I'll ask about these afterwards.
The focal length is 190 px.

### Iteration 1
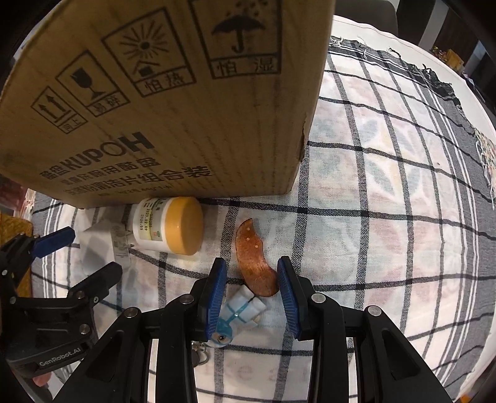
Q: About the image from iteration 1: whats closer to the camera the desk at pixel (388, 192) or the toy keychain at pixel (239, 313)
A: The toy keychain
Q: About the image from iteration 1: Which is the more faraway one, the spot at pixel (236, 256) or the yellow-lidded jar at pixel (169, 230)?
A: The spot at pixel (236, 256)

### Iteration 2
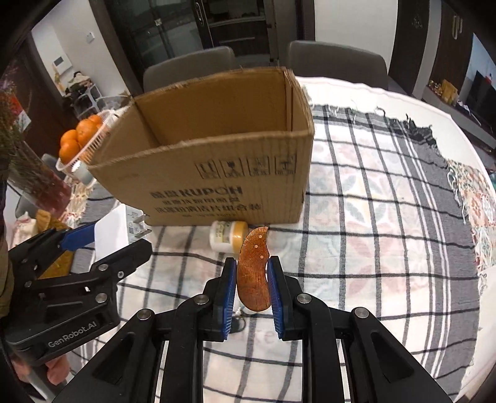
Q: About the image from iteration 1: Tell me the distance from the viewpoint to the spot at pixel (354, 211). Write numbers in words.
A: Five inches

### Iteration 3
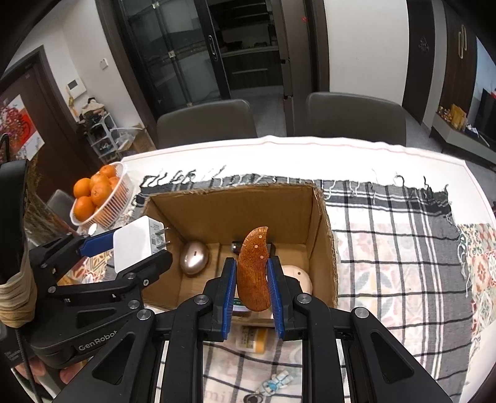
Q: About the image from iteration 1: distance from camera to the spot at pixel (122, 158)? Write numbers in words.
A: Three inches
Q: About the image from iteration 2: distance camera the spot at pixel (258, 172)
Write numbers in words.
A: Six inches
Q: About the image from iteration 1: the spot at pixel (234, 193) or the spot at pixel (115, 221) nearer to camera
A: The spot at pixel (234, 193)
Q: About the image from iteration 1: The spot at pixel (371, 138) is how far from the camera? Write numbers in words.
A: Six inches
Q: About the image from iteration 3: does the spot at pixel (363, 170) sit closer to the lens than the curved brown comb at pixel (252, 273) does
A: Nope
